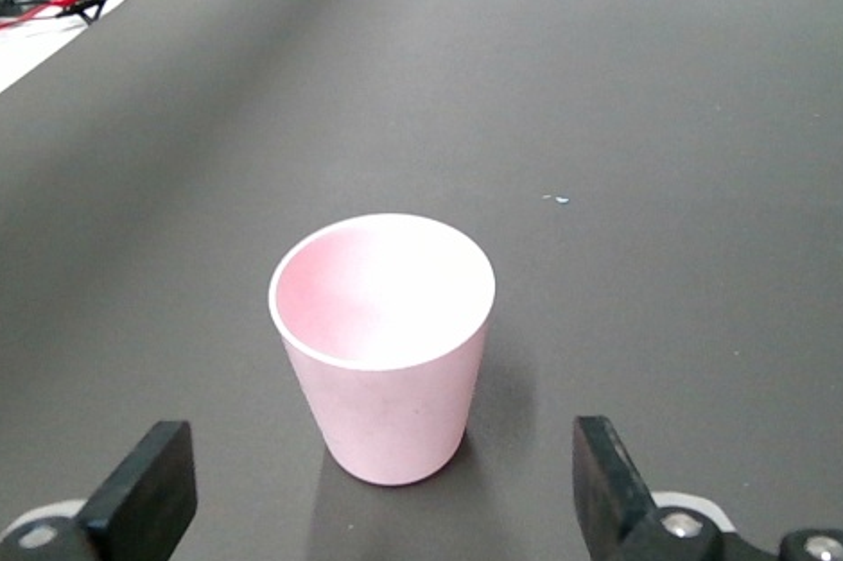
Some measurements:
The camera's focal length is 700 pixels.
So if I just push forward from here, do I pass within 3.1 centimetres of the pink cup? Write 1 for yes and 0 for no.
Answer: 1
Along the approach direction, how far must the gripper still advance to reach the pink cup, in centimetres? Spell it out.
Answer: twelve centimetres
